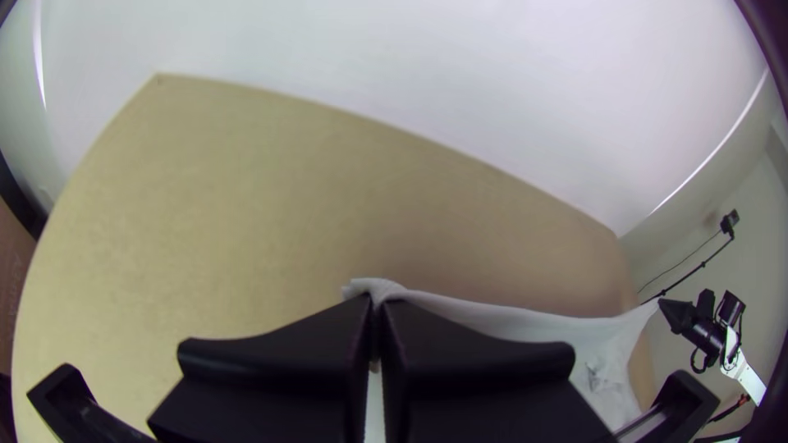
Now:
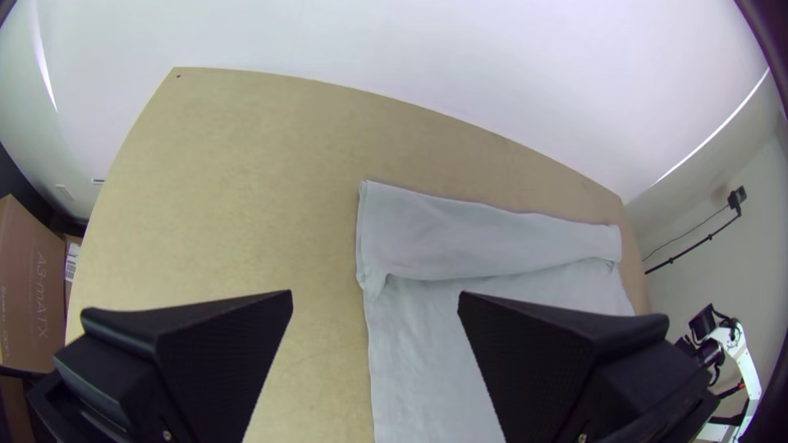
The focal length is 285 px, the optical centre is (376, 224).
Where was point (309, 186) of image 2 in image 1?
[283, 210]
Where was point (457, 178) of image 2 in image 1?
[448, 210]
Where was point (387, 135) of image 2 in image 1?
[373, 160]
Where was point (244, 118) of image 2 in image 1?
[220, 131]
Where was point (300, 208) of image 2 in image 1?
[270, 234]
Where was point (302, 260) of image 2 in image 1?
[267, 293]
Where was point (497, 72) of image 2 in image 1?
[493, 98]
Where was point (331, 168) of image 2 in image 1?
[308, 191]
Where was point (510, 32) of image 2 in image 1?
[509, 54]
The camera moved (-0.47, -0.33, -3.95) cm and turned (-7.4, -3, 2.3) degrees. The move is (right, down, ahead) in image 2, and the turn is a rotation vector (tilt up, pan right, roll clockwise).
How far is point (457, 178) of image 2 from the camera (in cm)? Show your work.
In image 1: (448, 210)
Lens distortion: small
With the camera's turn undone = (448, 210) rotated by (7.4, 3, -2.3) degrees = (464, 169)
Disparity in y = 169 - 178 = -9 px, too small to triangulate
Depth by eye: about 39.9 cm
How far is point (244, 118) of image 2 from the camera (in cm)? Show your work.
In image 1: (220, 131)
Lens distortion: too large to triangulate
Depth by eye: about 31.9 cm
